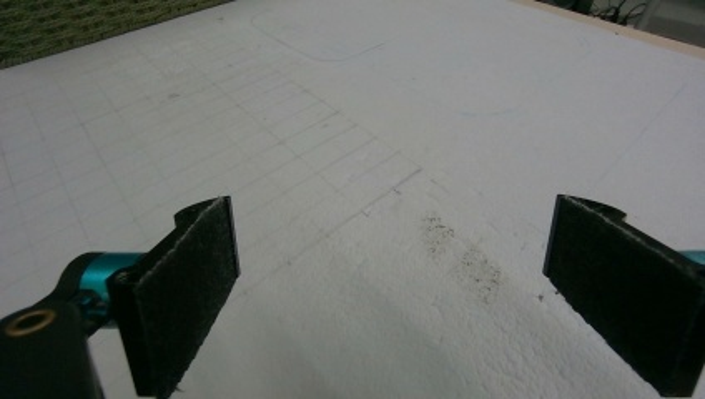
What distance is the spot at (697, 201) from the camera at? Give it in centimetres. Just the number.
19.0

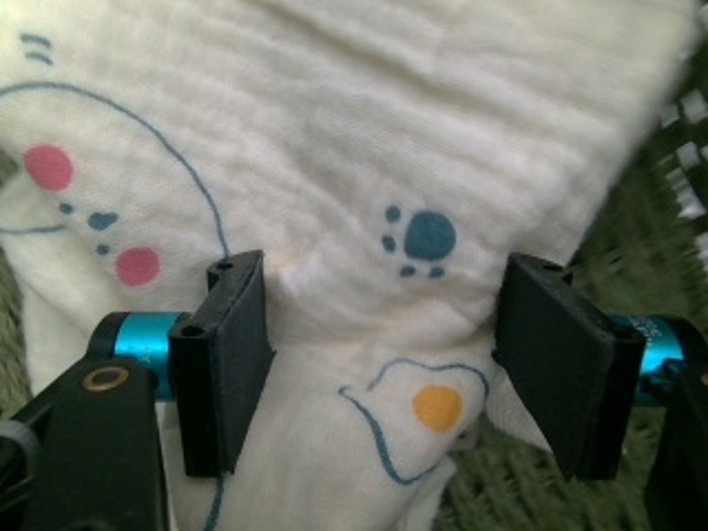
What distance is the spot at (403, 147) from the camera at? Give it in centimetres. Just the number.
9.8

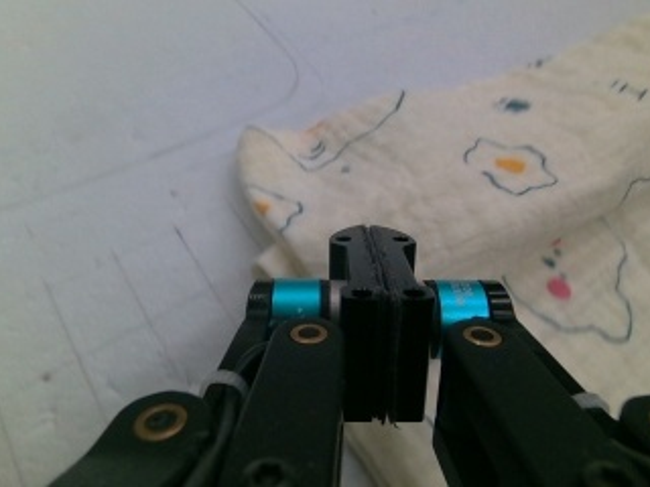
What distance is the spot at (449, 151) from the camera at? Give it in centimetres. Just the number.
15.5

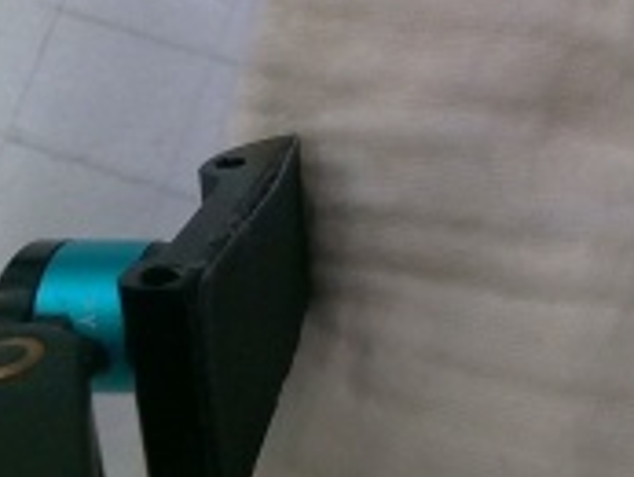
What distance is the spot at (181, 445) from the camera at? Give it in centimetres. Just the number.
6.8

